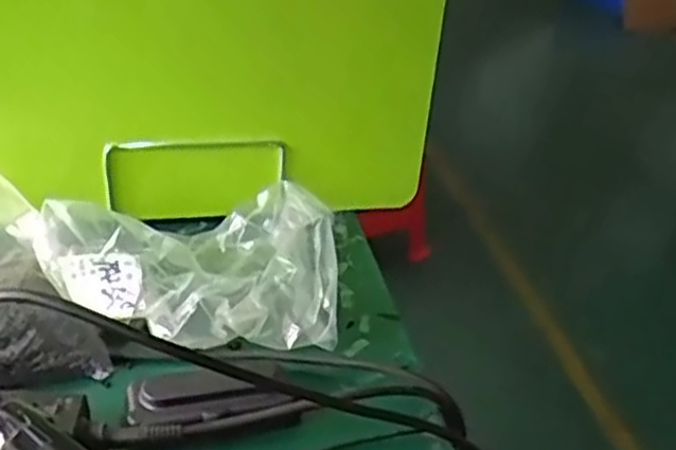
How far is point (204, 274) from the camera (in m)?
0.564
